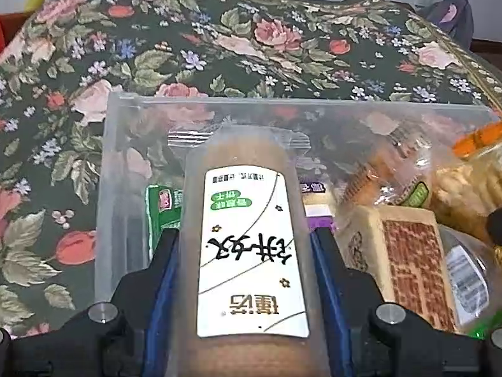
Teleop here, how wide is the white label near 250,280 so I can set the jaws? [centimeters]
2.5
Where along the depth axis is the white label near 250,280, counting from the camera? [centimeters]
9.2
